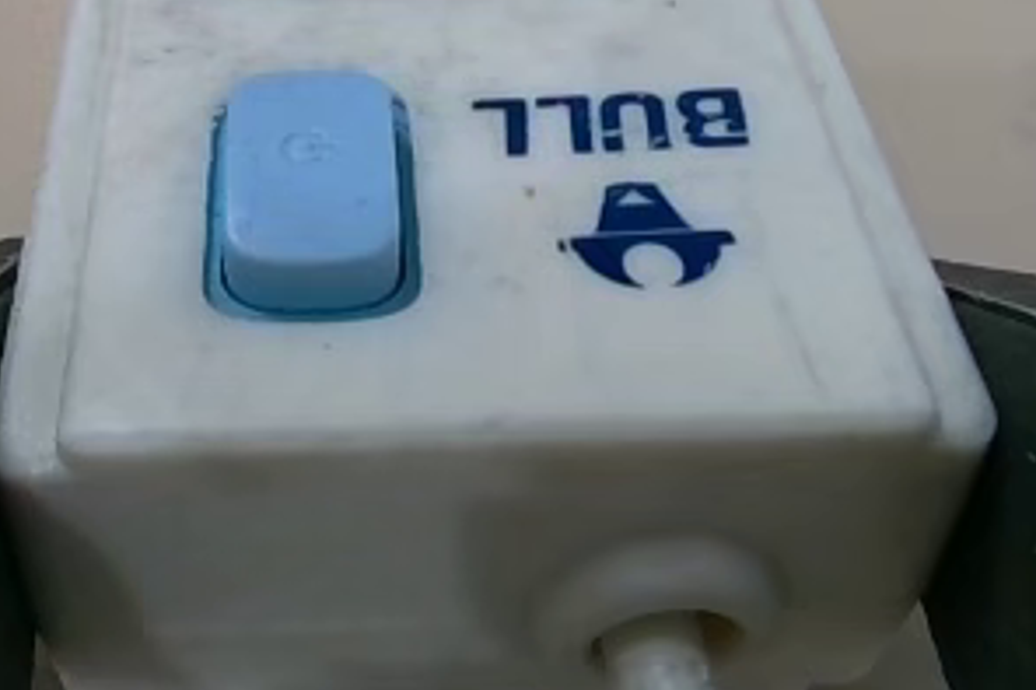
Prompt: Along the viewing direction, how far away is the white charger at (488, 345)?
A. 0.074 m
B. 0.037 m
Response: A

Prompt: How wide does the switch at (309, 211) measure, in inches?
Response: 0.4 in

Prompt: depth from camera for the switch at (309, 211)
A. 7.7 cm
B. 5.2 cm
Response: A

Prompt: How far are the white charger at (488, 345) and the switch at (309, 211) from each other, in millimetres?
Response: 12 mm

